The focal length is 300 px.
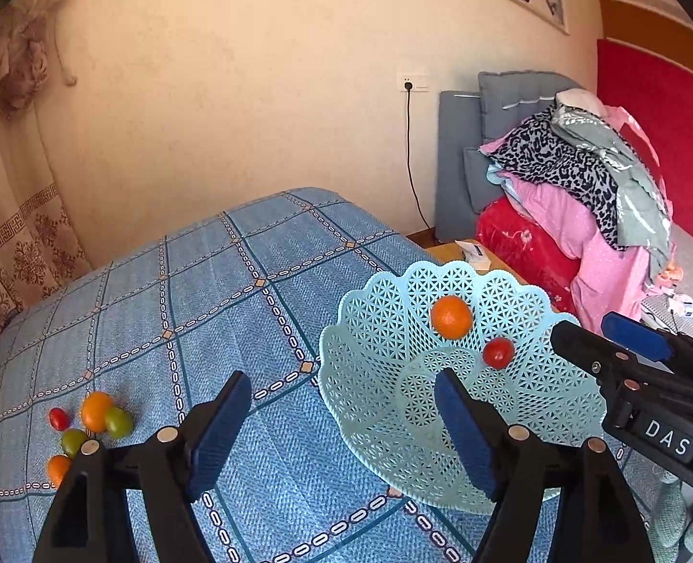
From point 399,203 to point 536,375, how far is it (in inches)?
54.16

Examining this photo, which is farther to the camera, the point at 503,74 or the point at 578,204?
the point at 503,74

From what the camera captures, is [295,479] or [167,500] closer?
[167,500]

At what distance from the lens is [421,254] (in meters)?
0.37

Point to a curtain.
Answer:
(18, 247)

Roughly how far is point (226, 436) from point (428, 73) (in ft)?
5.04

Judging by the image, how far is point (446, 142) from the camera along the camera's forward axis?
1.33m

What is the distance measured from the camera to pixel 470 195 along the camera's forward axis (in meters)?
1.36

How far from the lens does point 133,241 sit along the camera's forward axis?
3.132 feet

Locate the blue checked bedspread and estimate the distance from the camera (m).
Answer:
(200, 290), 0.349 m

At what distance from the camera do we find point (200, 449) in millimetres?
63

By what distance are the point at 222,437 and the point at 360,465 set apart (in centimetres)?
14.8

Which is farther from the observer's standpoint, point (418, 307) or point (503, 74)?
point (503, 74)

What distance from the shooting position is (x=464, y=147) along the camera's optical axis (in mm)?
1298

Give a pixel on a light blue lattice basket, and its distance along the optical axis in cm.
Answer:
(369, 296), 23.3 cm

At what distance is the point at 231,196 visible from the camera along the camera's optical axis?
1.08 meters

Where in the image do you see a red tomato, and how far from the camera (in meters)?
(498, 353), 0.221 meters

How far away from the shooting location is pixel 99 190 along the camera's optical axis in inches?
30.74

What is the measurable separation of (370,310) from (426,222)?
59.68 inches

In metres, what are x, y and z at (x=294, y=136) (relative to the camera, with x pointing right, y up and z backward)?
(-0.204, 0.581, -1.071)

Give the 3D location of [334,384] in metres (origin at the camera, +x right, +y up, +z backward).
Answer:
(-0.007, -0.061, -0.168)
